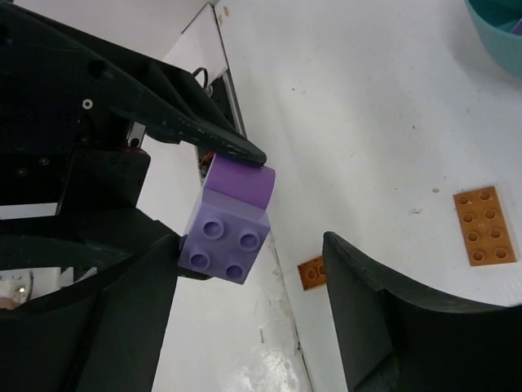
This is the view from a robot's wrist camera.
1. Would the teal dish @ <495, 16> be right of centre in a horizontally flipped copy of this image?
No
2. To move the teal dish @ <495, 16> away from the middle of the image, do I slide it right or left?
Right
